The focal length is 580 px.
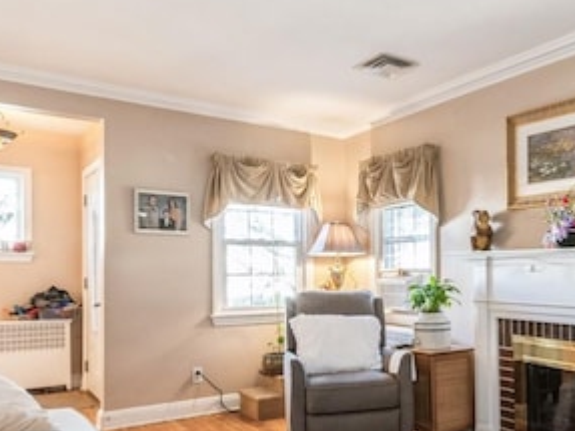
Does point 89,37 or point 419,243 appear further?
point 419,243

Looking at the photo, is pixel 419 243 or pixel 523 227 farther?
pixel 419 243

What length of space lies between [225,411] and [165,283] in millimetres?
1151

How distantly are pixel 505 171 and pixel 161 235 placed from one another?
8.92ft

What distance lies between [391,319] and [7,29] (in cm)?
323

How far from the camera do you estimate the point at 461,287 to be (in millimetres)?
4023

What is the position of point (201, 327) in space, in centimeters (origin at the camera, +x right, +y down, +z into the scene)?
(-67, 94, 494)

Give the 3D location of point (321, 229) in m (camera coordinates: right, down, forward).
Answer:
(0.33, 0.14, 5.22)

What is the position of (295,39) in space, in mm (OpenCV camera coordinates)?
(81, -1027, 3589)

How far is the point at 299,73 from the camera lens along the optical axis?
4150mm

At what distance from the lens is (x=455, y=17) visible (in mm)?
3148

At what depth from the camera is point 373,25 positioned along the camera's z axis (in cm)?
333

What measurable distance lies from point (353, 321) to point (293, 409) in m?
0.73

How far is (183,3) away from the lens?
3231 millimetres

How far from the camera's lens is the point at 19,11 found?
349cm

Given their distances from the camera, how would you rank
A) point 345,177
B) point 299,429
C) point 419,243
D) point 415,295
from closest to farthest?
point 299,429, point 415,295, point 419,243, point 345,177

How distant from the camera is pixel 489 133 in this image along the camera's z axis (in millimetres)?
3896

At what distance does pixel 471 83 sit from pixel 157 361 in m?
3.18

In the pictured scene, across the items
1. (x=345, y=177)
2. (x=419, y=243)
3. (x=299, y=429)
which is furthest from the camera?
(x=345, y=177)

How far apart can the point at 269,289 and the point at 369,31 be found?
2.63 metres

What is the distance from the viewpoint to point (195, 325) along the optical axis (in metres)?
4.92

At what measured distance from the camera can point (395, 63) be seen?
3822 millimetres

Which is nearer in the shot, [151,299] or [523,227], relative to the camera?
[523,227]
